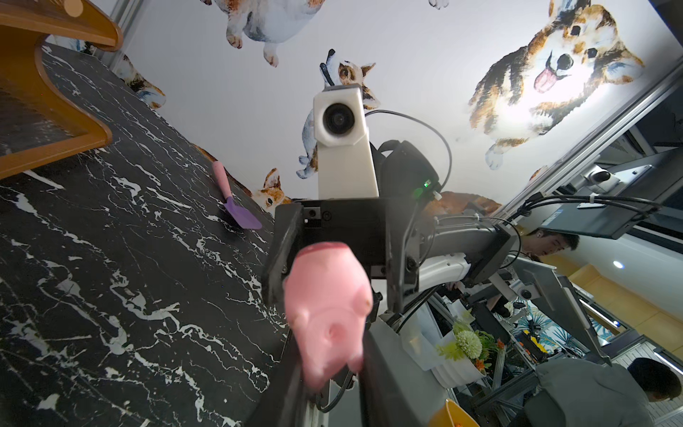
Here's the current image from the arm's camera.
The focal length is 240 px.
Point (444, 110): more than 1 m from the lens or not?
Nope.
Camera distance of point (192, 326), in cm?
30.7 cm.
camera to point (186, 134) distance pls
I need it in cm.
66.5 cm.
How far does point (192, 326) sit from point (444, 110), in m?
0.682 m.
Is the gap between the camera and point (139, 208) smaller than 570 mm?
Yep.
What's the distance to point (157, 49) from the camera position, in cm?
61.7 cm.
